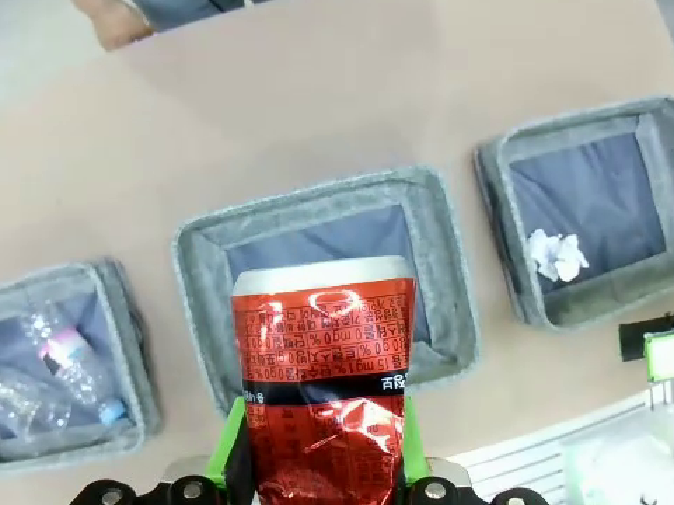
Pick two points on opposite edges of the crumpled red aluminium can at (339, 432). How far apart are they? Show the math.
Real span ~ 3.9 cm
Edge pixels: (251, 442), (403, 426)
Span in pixels = sqrt((403 - 251)**2 + (442 - 426)**2) = 153 px
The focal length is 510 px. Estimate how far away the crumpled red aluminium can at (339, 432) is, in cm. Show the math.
Depth = focal length * real span / span in pixels = 510 * 3.9 / 153 = 13.0 cm
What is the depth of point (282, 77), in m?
0.562
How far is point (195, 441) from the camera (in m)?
0.599
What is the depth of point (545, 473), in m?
0.720
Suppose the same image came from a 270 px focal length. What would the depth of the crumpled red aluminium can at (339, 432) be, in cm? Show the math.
Depth = focal length * real span / span in pixels = 270 * 3.9 / 153 = 6.9 cm
